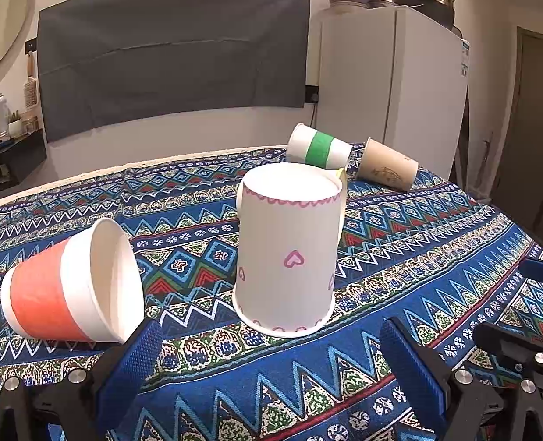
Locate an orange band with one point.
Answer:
(44, 293)

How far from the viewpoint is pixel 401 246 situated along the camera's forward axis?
256 mm

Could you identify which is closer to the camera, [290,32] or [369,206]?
[369,206]

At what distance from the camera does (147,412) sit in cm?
10.5

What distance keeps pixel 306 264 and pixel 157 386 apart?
0.11 meters

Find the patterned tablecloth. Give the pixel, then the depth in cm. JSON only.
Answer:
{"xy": [271, 396], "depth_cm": 12.3}

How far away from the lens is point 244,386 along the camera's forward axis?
127 mm

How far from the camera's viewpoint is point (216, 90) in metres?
1.01

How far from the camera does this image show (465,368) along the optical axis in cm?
12.9

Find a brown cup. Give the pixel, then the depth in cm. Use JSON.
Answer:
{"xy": [387, 170], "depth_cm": 36.9}

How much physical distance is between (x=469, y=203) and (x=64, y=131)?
1302 millimetres

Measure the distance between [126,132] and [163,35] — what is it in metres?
0.42

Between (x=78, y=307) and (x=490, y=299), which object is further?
(x=490, y=299)

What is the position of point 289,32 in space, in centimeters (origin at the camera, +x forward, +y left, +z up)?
(98.3, -8.2, 83.9)

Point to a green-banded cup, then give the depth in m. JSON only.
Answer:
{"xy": [317, 147], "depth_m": 0.388}

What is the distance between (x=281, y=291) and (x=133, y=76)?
107.0cm

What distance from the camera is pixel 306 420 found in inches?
4.36

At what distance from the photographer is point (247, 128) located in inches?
45.10

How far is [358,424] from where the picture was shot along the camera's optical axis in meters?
0.11

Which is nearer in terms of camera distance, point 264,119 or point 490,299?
point 490,299

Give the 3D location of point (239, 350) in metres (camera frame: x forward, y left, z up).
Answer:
(0.149, 0.020, -0.078)
